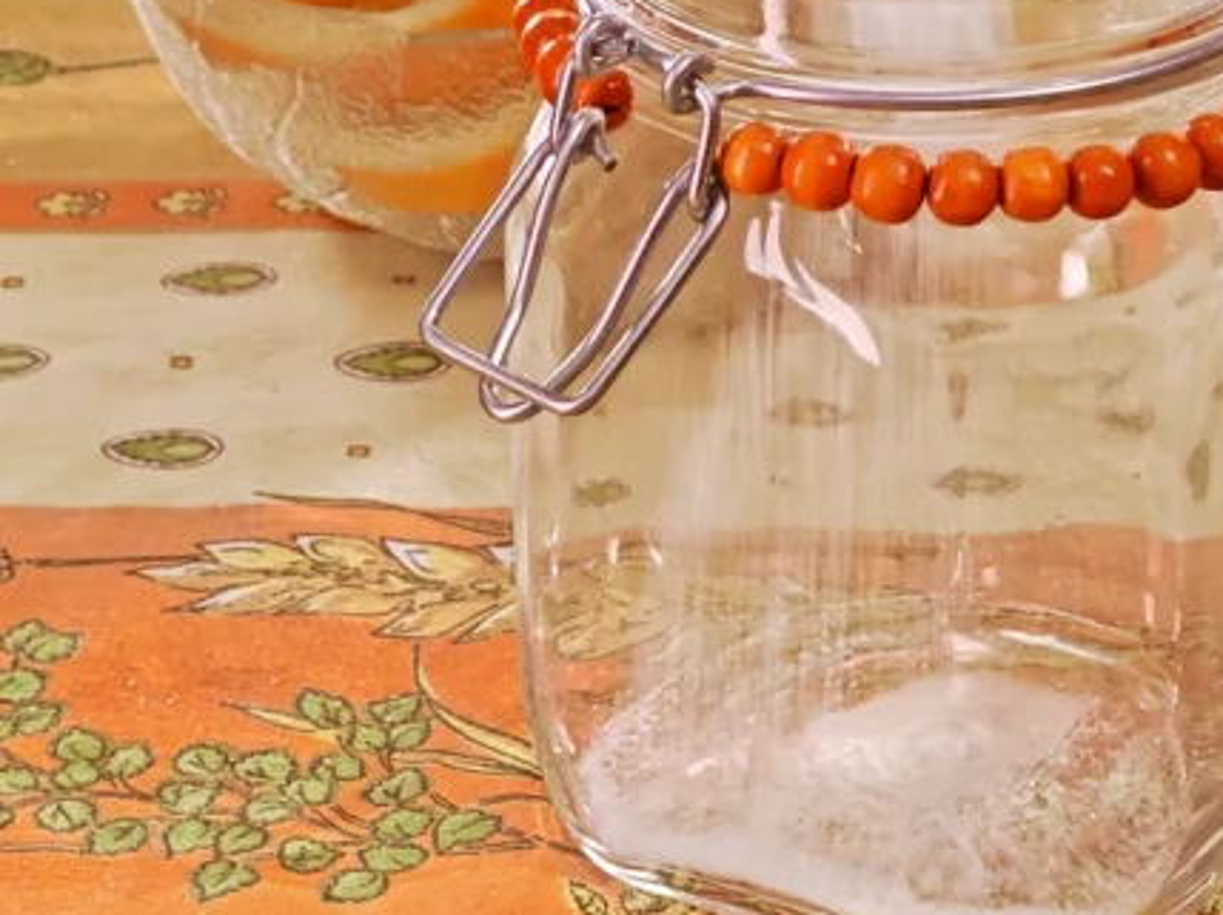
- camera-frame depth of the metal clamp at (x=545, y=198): 64 centimeters
